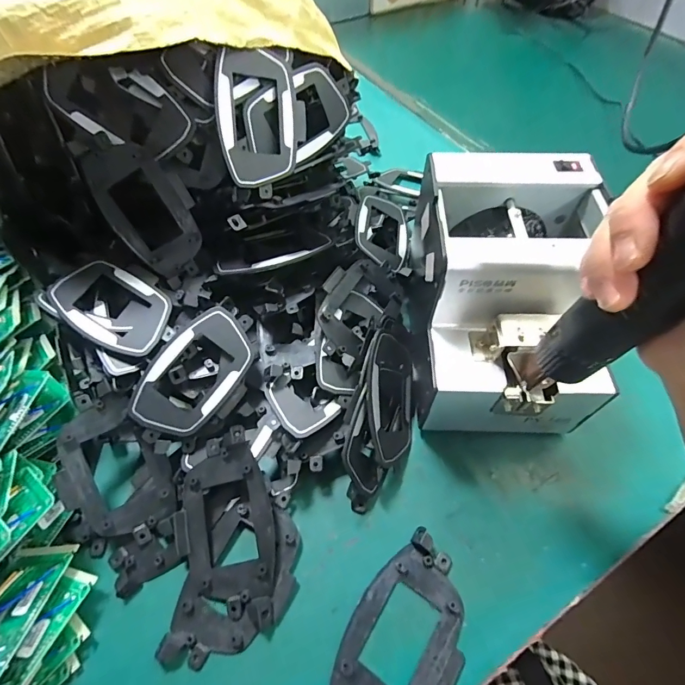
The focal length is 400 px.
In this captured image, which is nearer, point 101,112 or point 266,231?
point 101,112

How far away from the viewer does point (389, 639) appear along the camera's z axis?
0.265 meters

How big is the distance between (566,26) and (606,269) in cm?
91.1

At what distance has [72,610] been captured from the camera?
26.2cm

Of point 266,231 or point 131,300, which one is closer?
point 131,300

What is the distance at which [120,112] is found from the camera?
30.1cm

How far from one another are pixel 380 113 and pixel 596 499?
58.6cm

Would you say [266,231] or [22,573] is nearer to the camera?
[22,573]

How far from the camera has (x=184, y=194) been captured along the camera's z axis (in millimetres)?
309

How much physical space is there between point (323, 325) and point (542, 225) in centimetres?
19.6

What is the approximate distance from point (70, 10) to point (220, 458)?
305 mm

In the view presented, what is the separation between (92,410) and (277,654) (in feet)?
0.710

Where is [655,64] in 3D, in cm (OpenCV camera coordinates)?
(34.7, -30.8, 44.6)

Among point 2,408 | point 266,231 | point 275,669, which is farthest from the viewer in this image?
point 266,231

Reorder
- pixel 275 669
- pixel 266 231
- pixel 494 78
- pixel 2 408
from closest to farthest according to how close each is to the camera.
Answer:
pixel 275 669
pixel 2 408
pixel 266 231
pixel 494 78

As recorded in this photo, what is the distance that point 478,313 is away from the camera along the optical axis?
12.14 inches

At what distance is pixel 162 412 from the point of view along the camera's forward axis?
302 mm

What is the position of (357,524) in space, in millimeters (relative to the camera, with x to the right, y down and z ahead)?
(12, 138, 305)

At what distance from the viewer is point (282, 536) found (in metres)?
0.293

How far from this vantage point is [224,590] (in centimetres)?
27.7

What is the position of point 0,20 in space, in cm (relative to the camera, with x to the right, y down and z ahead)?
(-21.1, -19.9, 24.9)

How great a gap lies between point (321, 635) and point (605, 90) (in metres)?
0.838

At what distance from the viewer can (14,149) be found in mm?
306
